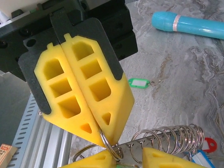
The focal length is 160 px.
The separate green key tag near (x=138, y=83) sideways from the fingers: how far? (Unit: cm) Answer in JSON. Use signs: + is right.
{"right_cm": 2.1}
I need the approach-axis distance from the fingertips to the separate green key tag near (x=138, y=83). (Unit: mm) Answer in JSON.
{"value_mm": 242}
